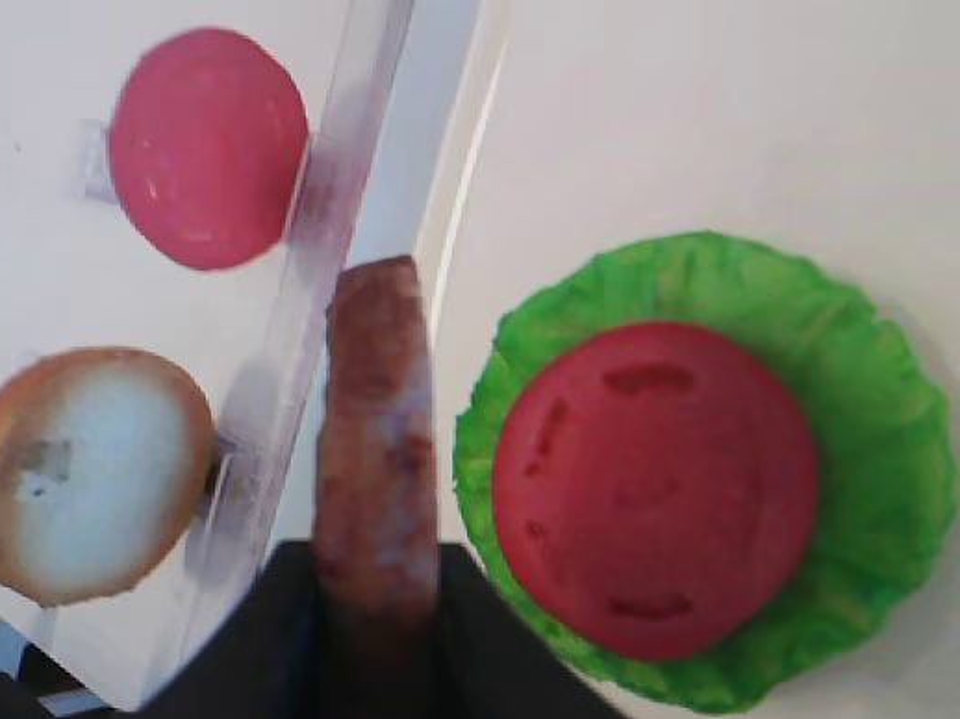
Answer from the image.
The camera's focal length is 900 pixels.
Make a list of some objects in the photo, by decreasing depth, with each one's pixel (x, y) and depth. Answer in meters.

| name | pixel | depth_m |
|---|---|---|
| pink round slice | [208, 132] | 0.300 |
| red tomato slice | [656, 484] | 0.222 |
| green lettuce leaf | [881, 425] | 0.202 |

